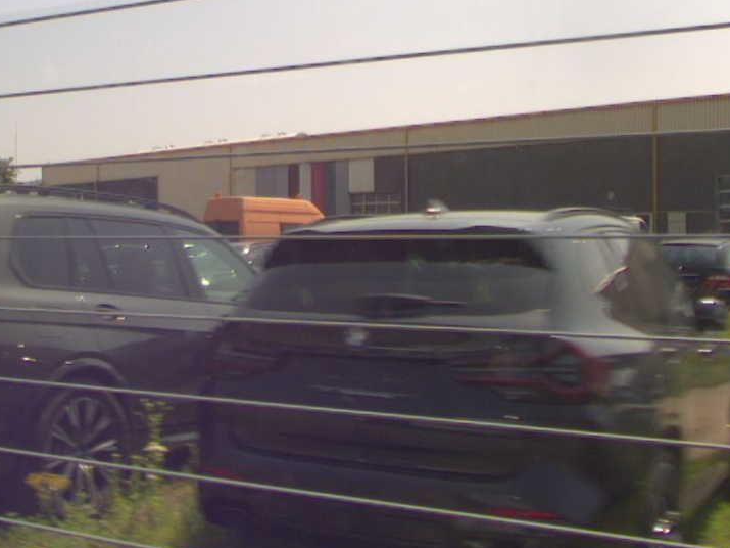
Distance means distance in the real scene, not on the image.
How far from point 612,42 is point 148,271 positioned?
123 centimetres

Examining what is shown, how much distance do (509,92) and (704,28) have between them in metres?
0.38

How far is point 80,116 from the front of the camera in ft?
8.43

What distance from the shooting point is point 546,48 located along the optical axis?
7.32ft

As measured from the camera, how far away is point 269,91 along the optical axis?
240 cm

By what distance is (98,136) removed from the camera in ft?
8.51

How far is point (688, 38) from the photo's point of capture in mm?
2123

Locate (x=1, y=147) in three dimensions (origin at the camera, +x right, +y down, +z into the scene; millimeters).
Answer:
(-1017, -340, 2684)

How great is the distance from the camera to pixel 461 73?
7.55 ft

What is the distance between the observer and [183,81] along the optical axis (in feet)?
8.24

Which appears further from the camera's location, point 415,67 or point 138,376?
point 138,376

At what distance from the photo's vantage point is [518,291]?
2.27m

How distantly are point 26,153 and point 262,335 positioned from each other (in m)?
0.89

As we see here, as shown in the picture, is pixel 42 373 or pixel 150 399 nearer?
pixel 42 373

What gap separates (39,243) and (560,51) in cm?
143

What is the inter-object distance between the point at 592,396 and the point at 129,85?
204 cm

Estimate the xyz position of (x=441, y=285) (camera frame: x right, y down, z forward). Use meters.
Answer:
(0.16, 0.02, 2.28)

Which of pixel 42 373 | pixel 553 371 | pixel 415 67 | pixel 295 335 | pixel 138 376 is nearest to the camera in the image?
pixel 415 67

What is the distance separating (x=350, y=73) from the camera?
7.74ft

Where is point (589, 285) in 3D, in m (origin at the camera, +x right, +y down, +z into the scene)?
(0.45, 0.02, 2.24)

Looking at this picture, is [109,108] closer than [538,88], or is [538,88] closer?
[538,88]

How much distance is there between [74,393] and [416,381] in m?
2.34

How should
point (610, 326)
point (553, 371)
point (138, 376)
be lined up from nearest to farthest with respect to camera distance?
1. point (610, 326)
2. point (553, 371)
3. point (138, 376)
